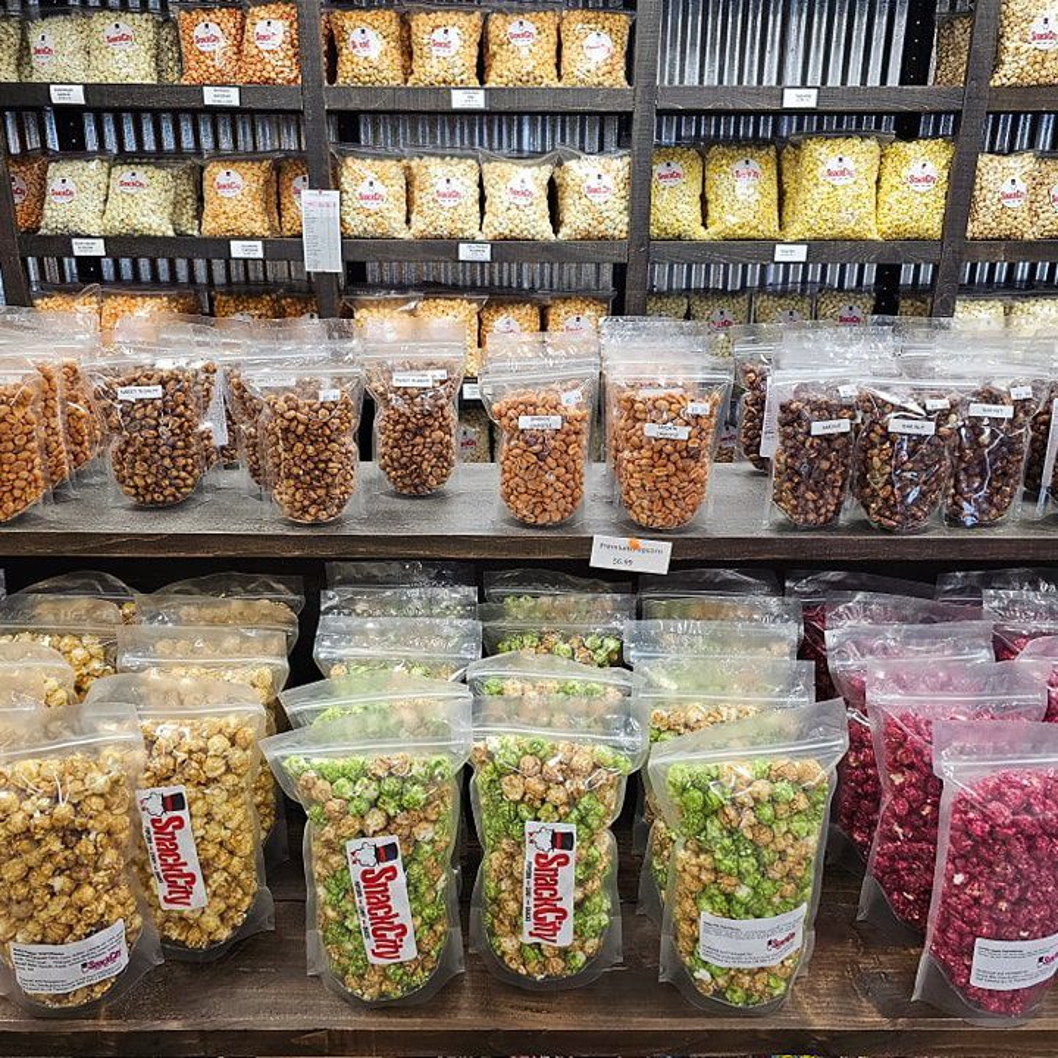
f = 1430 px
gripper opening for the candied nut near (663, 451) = 0.10 meters
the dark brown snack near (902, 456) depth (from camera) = 1.37 meters
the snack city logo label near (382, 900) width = 0.04 meters
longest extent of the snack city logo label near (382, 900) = 0.11 meters
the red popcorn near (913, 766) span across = 0.15 meters
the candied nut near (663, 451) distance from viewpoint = 1.37 meters
